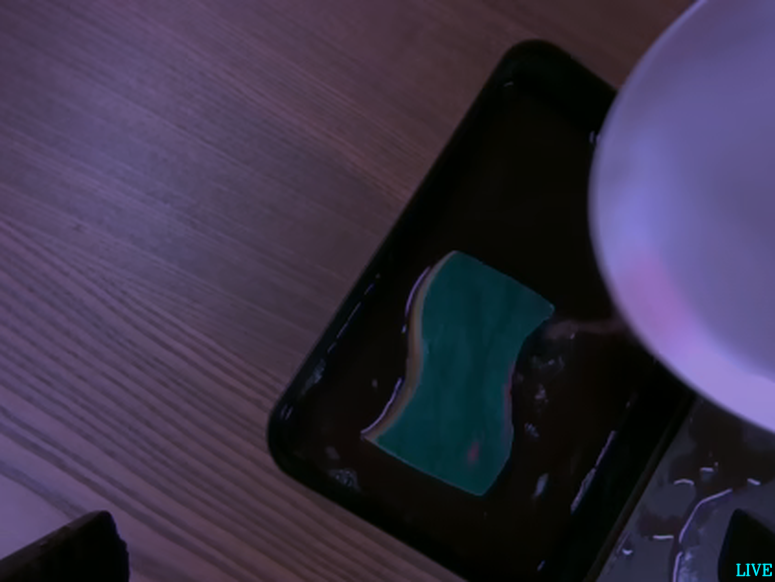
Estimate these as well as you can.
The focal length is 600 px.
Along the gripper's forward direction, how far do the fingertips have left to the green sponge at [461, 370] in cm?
approx. 22.3 centimetres
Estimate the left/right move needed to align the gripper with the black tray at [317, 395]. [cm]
5.9 centimetres to the left
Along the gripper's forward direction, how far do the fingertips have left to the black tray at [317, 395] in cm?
approx. 21.1 centimetres
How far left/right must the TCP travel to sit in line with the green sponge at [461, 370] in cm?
2.1 centimetres to the right
